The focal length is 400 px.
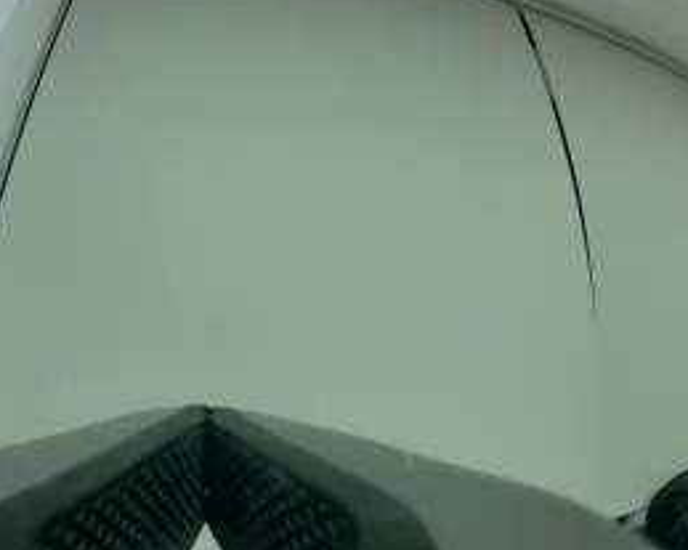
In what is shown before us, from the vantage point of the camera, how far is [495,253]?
109.6cm

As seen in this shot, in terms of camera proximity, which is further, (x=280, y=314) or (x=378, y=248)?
(x=378, y=248)

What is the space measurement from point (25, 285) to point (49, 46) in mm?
709

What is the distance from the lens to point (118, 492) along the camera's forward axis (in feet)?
0.226

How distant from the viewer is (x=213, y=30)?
0.968 meters

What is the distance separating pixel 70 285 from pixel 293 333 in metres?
0.510

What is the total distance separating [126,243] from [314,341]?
47.7 cm

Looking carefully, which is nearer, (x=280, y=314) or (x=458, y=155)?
(x=280, y=314)

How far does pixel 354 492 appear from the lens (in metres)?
0.076

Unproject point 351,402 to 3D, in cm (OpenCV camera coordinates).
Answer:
(2.4, 27.9, 90.3)

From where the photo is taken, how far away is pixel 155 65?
0.893m

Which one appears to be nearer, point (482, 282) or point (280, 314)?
point (280, 314)

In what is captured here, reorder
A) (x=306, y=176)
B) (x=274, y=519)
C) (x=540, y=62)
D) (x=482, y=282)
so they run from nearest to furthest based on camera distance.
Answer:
(x=274, y=519)
(x=306, y=176)
(x=482, y=282)
(x=540, y=62)

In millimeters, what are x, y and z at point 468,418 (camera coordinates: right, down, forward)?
(305, 339, 989)

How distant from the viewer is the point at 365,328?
94.2cm

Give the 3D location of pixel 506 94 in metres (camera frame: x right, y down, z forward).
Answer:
(0.544, -0.550, 1.243)

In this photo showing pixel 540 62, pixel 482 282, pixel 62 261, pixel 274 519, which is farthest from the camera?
pixel 540 62

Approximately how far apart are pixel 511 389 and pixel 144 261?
3.084 ft

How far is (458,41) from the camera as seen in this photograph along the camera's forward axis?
123.7 cm

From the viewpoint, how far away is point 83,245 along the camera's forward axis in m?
0.761

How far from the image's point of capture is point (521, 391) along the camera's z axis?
3.448 ft

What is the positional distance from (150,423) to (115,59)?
3.701ft

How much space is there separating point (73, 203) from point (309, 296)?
1.954 feet
